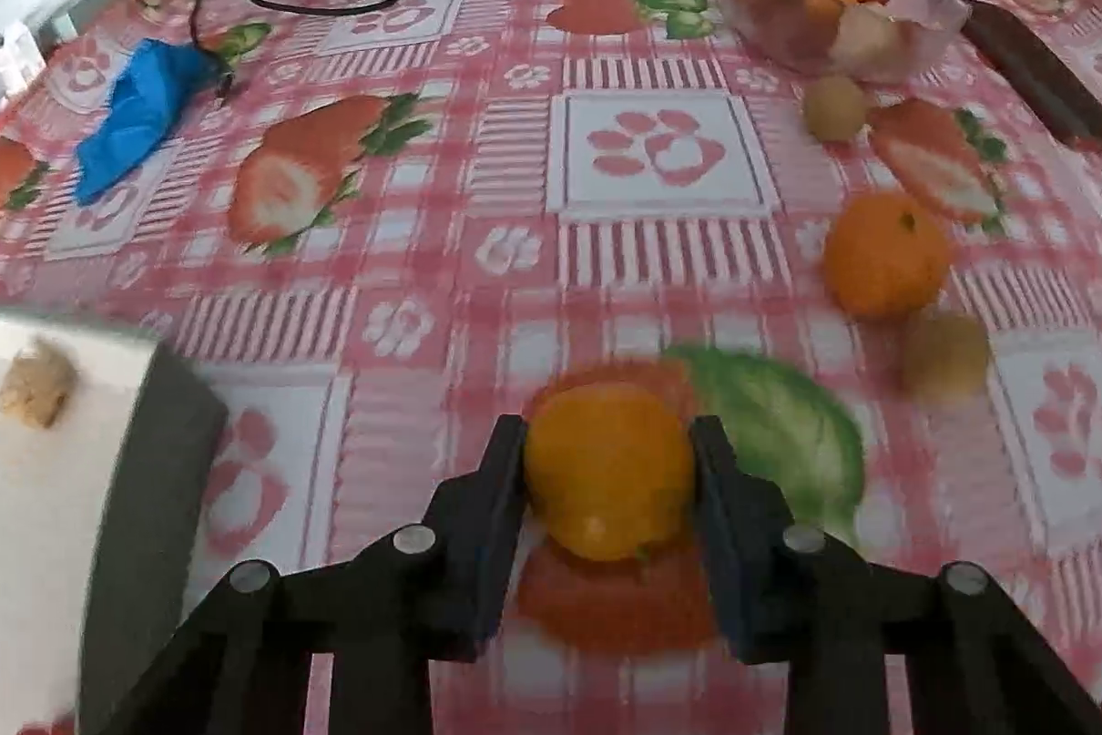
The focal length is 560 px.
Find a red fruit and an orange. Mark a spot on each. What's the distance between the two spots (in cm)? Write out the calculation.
Red fruit: at (279, 196), depth ≈ 17.8 cm
Orange: at (607, 454), depth ≈ 9.6 cm
Offset in the image plane ≈ 13.6 cm
Depth offset = 17.8 − 9.6 = 8.2 cm
Straight-line distance = √(offset in the image plane² + depth offset²) = √(13.6² + 8.2²) = 15.9 cm
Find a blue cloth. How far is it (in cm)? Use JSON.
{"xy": [157, 81], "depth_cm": 19.8}
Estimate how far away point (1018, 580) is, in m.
0.101
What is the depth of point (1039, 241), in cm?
17.2
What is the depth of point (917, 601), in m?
0.061
